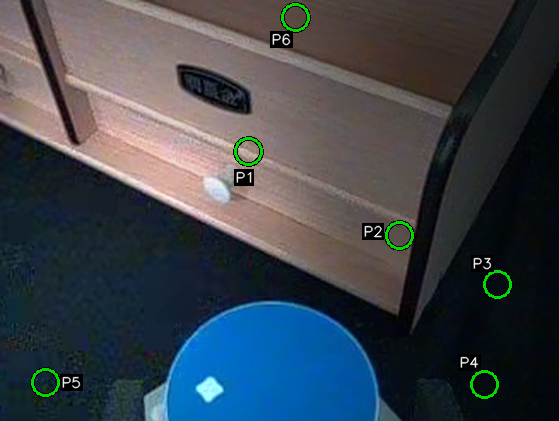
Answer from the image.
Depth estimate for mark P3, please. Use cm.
25.3
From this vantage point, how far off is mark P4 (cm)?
22.9
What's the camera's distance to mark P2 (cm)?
23.1
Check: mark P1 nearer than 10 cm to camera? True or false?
false
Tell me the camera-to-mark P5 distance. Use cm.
23.4
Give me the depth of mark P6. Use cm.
26.0
